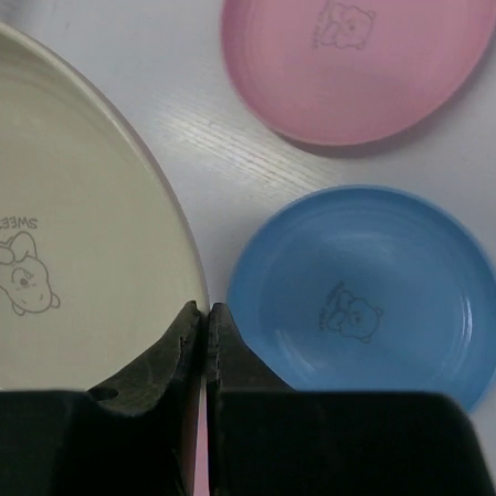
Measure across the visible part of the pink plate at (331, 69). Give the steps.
True size ≈ 17.8 cm
Edge pixels: (228, 70), (472, 70)
Apparent size = 472 − 228 = 244 px
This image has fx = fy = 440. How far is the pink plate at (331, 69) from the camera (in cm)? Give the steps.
Distance = focal length × true size / apparent size = 440 × 17.8 / 244 = 32.1 cm
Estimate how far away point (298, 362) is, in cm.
35.5
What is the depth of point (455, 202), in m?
0.318
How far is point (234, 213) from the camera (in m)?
0.374
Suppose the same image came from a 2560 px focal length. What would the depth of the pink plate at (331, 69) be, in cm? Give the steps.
Distance = focal length × true size / apparent size = 2560 × 17.8 / 244 = 186.8 cm
